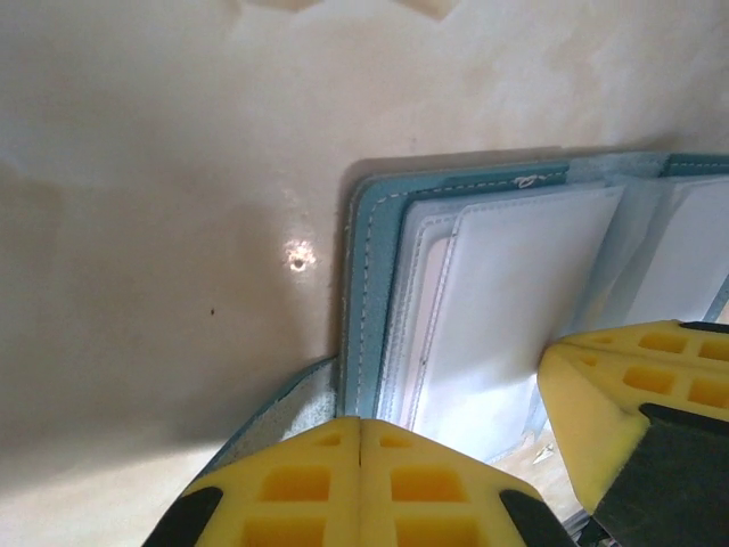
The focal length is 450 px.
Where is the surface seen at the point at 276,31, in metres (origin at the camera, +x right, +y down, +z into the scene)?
(-0.011, -0.035, 0.062)

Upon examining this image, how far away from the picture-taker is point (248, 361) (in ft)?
0.291

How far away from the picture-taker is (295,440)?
8.0cm

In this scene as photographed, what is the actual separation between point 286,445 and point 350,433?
1.2cm

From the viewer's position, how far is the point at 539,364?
138 mm

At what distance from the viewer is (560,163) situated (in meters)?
0.105

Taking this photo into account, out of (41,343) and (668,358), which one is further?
(668,358)

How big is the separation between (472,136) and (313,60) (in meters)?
0.038

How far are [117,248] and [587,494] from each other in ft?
0.390

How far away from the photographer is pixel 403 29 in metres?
0.072

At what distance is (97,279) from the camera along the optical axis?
66 millimetres

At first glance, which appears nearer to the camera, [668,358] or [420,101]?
[420,101]

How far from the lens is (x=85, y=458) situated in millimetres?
80

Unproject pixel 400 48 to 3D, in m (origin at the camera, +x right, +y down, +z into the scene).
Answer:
(0.007, -0.038, 0.073)

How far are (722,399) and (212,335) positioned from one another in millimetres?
111

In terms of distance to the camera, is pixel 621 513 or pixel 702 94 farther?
pixel 702 94

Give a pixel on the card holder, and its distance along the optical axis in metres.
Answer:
[367, 275], 0.089 metres

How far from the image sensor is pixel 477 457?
0.150 meters
